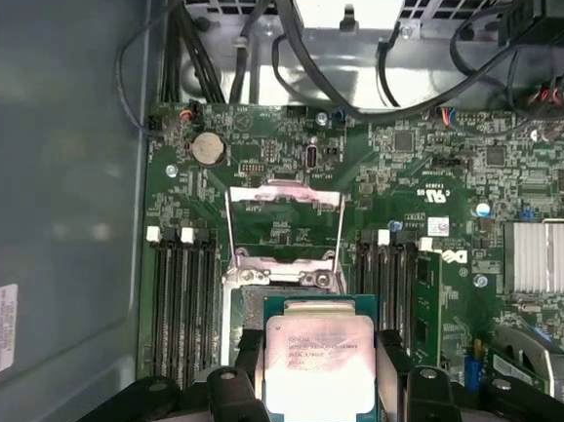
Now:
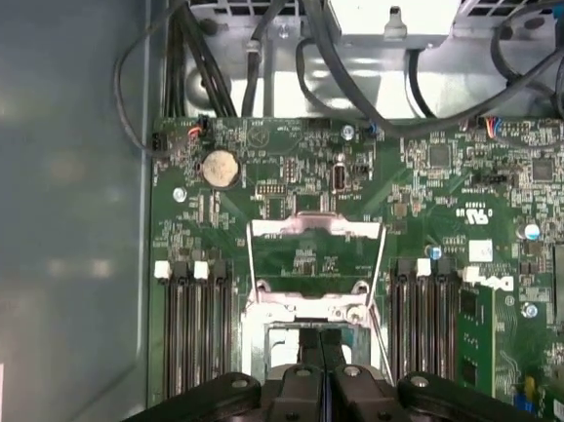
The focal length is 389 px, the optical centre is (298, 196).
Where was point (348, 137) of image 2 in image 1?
[322, 123]
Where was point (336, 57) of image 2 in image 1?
[303, 49]
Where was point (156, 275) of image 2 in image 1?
[148, 238]
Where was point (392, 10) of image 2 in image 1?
[347, 8]
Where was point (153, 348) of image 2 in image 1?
[144, 305]
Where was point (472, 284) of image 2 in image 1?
[425, 252]
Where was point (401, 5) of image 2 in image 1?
[354, 3]
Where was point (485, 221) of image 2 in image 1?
[443, 200]
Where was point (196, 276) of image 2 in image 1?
[183, 240]
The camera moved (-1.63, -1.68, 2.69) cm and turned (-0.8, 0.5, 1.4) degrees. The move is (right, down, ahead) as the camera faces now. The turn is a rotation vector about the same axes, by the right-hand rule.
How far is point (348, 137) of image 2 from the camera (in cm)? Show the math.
Match in image 1: (322, 123)
Lens distortion: small
Without the rotation = (322, 123) rotated by (0.8, -0.5, -1.4) degrees = (317, 117)
Parallax in x = 317 - 348 = -31 px
Pixels from centre = 317 - 298 = 19 px
Depth = (focal length * move right - pixels from centre * move ahead) / parallax = (389 * (-1.63) - 19 * 2.69) / (-31) = (-634.07 - 51.11) / (-31) = -685.18 / (-31) = 22.1 cm
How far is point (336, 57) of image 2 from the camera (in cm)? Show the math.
Match in image 1: (303, 49)
Lens distortion: small
Without the rotation = (303, 49) rotated by (0.8, -0.5, -1.4) degrees = (296, 43)
Parallax in x = 296 - 336 = -40 px
Pixels from centre = 296 - 298 = -2 px
Depth = (focal length * move right - pixels from centre * move ahead) / parallax = (389 * (-1.63) - (-2) * 2.69) / (-40) = (-634.07 - (-5.38)) / (-40) = -628.69 / (-40) = 15.7 cm
